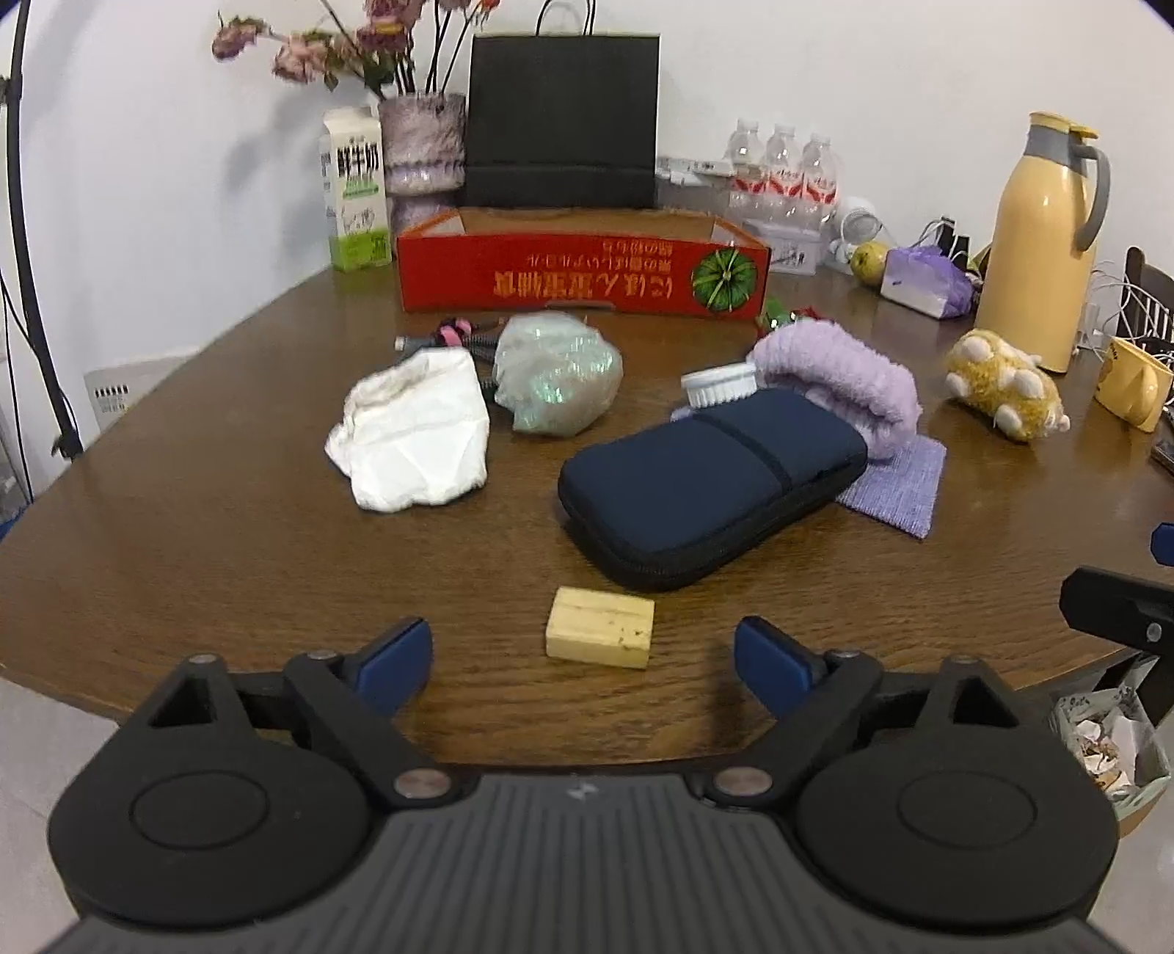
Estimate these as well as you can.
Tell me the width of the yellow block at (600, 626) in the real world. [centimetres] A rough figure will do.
3 centimetres

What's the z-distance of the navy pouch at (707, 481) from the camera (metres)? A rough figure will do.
0.20 metres

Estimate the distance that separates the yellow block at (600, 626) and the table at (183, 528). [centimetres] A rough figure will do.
20 centimetres

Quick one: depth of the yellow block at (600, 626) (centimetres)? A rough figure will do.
16 centimetres

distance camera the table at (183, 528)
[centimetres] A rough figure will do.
21 centimetres

